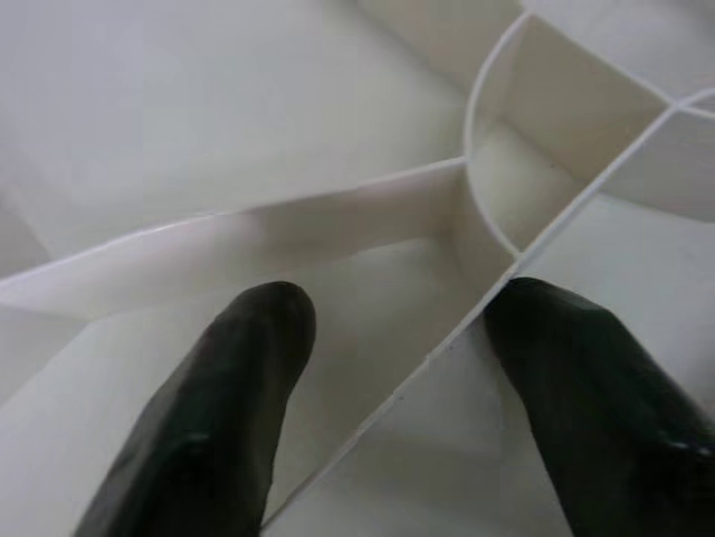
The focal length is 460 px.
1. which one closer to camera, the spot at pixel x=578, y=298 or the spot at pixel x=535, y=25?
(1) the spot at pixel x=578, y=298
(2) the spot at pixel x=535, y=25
(1) the spot at pixel x=578, y=298
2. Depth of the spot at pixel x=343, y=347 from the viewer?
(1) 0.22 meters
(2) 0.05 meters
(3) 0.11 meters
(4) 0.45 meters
(3) 0.11 meters
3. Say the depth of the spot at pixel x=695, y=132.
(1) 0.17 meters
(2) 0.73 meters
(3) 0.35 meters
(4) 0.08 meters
(4) 0.08 meters
